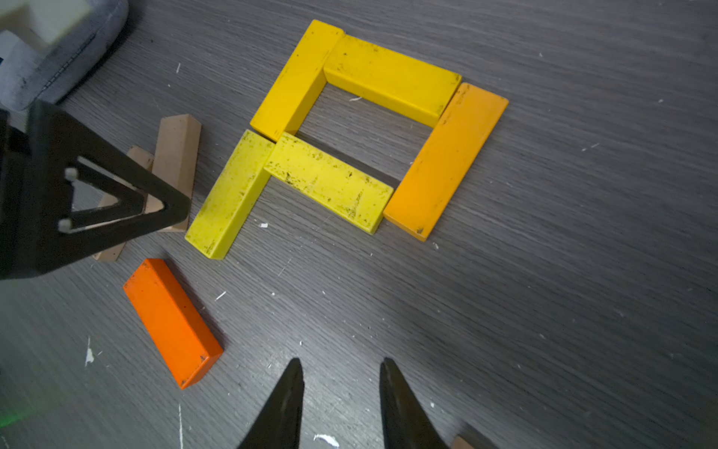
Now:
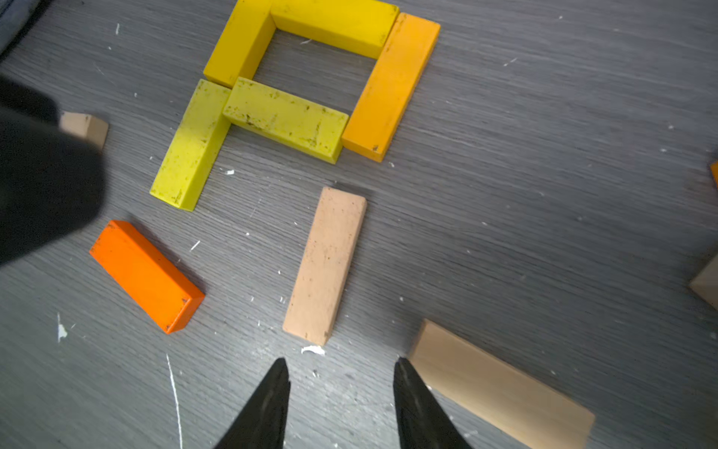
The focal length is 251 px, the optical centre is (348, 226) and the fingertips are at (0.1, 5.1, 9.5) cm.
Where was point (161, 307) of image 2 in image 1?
[180, 361]
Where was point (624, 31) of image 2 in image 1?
out of view
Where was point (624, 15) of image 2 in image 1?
out of view
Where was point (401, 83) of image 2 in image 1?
[456, 160]
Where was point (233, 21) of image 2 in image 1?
[285, 74]
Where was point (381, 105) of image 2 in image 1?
[431, 182]
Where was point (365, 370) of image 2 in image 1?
out of view
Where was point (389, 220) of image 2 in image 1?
[427, 309]
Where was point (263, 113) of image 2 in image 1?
[304, 173]
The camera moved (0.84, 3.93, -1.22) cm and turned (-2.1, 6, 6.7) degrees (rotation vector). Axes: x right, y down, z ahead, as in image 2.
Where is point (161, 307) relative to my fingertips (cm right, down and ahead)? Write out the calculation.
Match in image 1: (180, 361)
Lens distortion: small
Without the rotation = (180, 361) rotated by (2.1, -6, -6.7) degrees = (161, 380)
Parallax in y = 380 − 307 = 73 px
Pixels from centre = 380 − 226 = 154 px
Depth = (focal length × move down − pixels from centre × move ahead) / parallax = (251 × 3.93 − 154 × (-1.22)) / 73 = (986.43 − (-187.88)) / 73 = 1174.31 / 73 = 16.1 cm
Right of the camera ≈ -12.0 cm
Down from the camera ≈ 4.8 cm
Offset = (right, down, depth) − fingertips = (-12.0, 4.8, 16.1) − (0.1, 5.1, 9.5) = (-12.1, -0.3, 6.6) cm
Is that point where the fingertips would close? no
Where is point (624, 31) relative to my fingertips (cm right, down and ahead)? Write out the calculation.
Match in image 1: out of view, so can't triangulate
Estimated depth ≈ 15.8 cm
Right of the camera ≈ 17.5 cm
Down from the camera ≈ -11.4 cm
Offset = (right, down, depth) − fingertips = (17.5, -11.4, 15.8) − (0.1, 5.1, 9.5) = (17.4, -16.5, 6.3) cm
Is that point where the fingertips would close? no
